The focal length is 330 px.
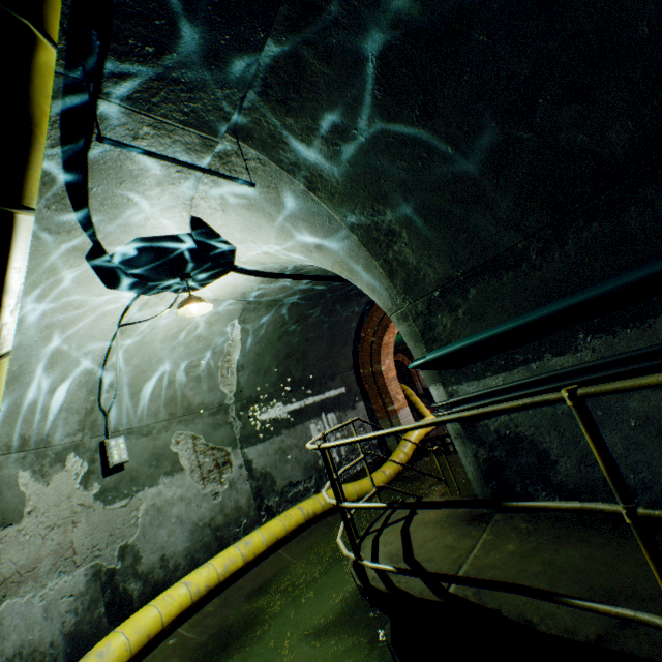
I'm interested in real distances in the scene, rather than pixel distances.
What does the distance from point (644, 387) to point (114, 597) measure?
6.04 m

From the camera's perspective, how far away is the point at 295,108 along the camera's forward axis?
257 centimetres

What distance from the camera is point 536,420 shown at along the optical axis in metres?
2.93

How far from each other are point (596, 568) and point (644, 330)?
1610 mm

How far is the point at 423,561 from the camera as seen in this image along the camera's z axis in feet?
9.52

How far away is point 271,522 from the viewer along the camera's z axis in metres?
6.25

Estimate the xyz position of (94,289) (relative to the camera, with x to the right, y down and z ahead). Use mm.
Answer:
(-2814, -499, 3941)

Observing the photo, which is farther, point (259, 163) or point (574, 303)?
point (259, 163)

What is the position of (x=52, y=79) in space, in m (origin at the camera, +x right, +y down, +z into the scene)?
(-0.84, -0.76, 1.00)

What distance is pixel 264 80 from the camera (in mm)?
2371

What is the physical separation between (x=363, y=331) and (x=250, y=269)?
5430 mm

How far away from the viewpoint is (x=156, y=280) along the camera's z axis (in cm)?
425

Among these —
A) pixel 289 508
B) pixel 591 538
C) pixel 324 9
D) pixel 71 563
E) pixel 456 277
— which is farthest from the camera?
pixel 289 508

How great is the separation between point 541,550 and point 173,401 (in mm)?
5610

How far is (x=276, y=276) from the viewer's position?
5520 mm

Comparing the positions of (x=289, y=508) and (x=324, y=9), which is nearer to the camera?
(x=324, y=9)

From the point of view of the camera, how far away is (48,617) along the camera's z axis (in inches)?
143

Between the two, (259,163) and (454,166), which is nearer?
(454,166)

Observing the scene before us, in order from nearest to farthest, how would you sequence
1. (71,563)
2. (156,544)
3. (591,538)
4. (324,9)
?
(324,9) → (591,538) → (71,563) → (156,544)

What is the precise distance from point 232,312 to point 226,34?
15.2ft

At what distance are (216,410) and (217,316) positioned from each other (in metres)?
1.96

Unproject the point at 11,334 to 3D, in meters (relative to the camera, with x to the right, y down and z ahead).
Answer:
(-1.08, 0.01, 1.12)

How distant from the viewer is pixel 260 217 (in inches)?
140
